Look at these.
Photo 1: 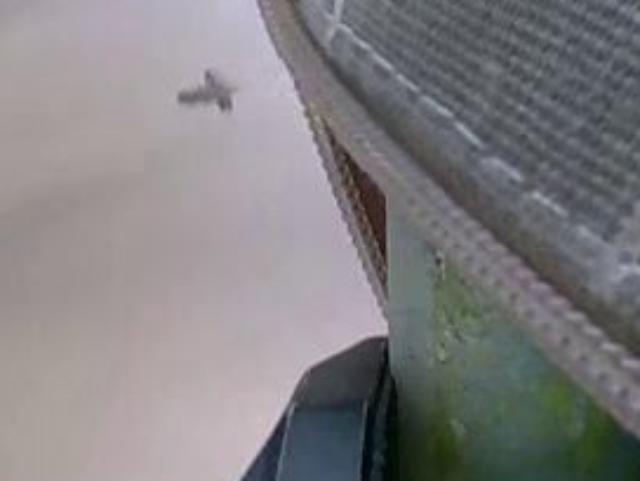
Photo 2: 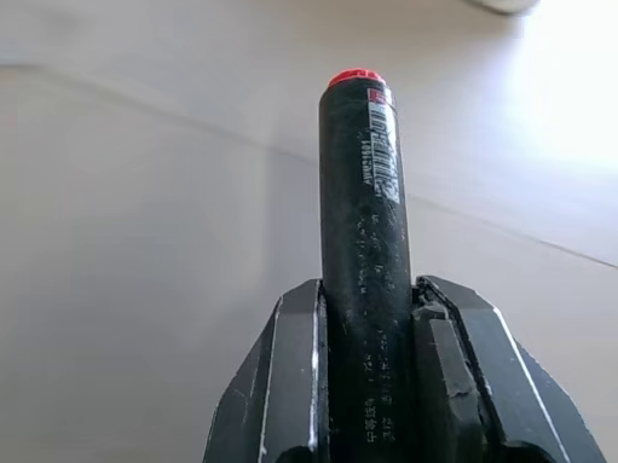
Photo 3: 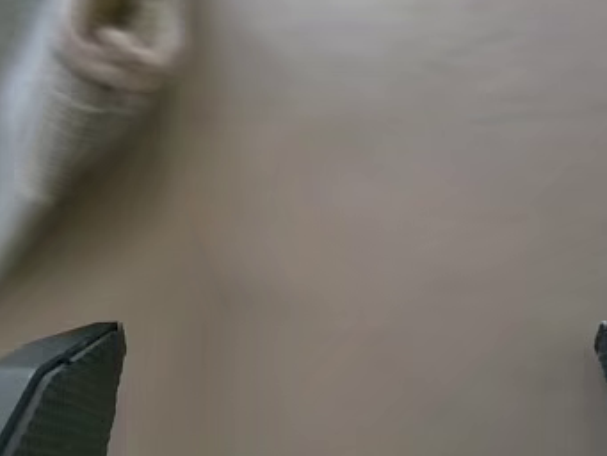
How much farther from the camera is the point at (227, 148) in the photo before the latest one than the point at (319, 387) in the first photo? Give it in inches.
3.4 inches
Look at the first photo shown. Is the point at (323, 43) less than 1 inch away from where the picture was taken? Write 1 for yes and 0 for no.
0
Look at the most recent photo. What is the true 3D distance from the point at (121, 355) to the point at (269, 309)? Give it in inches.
approx. 1.1 inches
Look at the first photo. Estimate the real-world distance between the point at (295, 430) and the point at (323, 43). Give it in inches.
approx. 1.2 inches
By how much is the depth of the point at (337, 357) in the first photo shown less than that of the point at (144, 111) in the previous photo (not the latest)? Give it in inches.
3.1 inches
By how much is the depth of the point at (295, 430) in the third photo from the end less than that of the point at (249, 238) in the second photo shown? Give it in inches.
2.8 inches
